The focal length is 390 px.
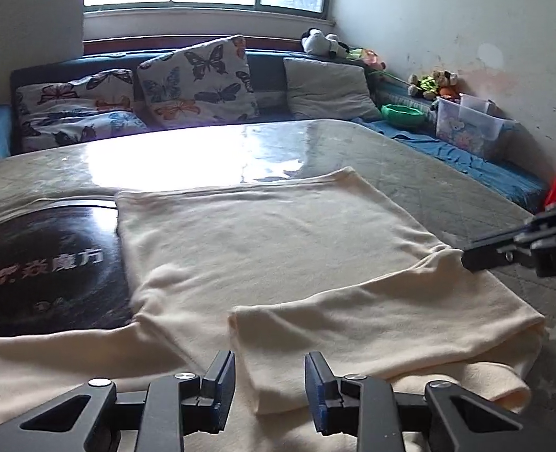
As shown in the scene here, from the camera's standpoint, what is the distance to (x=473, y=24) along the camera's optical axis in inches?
76.67

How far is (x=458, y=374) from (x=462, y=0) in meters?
2.56

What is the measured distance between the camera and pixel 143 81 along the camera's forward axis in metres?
1.82

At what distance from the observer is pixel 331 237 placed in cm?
35.0

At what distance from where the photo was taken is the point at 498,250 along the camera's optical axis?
210 millimetres

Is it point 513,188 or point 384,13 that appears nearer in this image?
point 513,188

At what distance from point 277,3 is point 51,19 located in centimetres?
189.1

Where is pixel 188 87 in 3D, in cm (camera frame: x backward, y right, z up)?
(-190.7, -46.0, 73.5)

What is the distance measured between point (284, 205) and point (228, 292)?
15.5 centimetres

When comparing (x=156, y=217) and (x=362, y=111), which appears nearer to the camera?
(x=156, y=217)

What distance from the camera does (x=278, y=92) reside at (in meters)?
2.28

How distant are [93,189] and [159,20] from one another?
99.47 inches

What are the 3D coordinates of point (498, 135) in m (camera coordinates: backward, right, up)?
(-1.794, 1.169, 0.507)

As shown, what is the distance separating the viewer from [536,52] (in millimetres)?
1635

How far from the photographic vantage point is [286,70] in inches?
88.32

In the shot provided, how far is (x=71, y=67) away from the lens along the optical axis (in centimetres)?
165.5

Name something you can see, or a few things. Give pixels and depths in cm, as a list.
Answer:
- round black induction cooktop (27,275): 26.7 cm

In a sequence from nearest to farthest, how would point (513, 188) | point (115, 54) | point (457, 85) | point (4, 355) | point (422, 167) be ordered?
point (4, 355) → point (422, 167) → point (513, 188) → point (115, 54) → point (457, 85)
